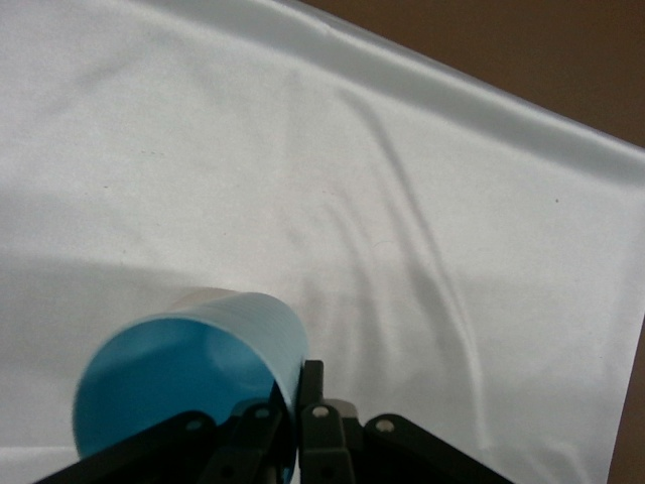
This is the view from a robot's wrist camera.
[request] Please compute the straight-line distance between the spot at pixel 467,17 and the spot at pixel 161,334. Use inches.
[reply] About 13.7 inches, straight-line.
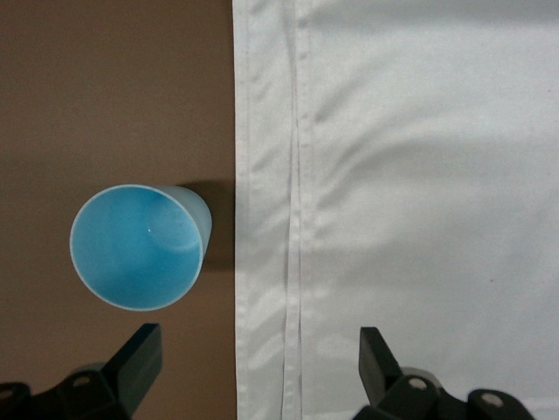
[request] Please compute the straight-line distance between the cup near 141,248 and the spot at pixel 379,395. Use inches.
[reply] About 8.2 inches, straight-line.
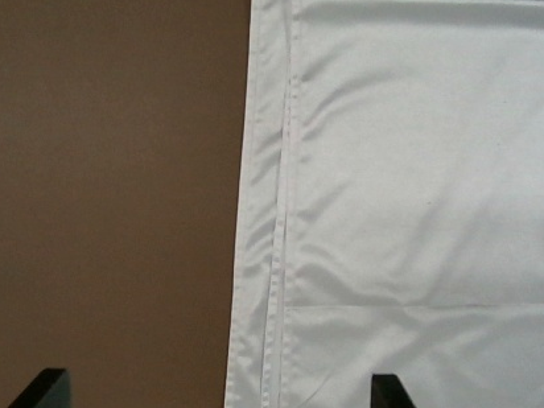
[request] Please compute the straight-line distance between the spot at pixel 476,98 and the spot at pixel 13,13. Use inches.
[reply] About 20.7 inches, straight-line.
